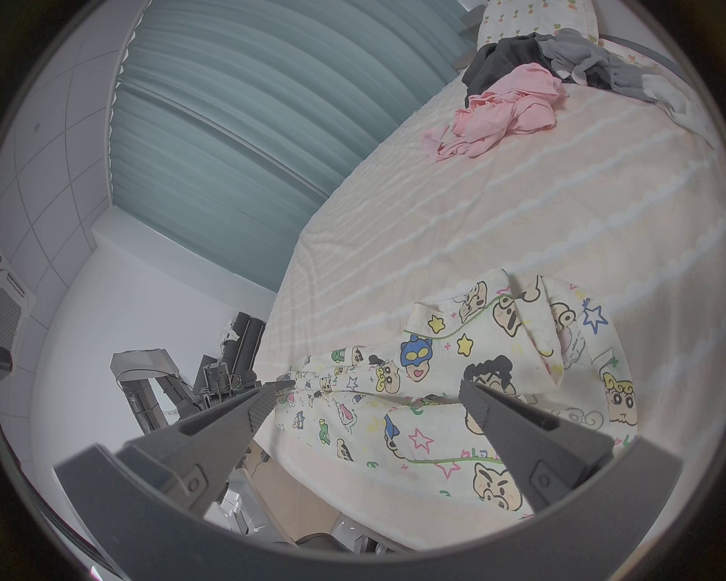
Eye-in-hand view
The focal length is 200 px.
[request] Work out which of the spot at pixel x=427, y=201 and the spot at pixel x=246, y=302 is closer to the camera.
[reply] the spot at pixel x=427, y=201
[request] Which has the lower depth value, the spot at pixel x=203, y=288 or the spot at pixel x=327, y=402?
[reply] the spot at pixel x=327, y=402
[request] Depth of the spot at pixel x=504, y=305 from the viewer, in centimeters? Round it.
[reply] about 15 cm
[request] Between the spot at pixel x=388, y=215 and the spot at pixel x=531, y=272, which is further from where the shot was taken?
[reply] the spot at pixel x=388, y=215
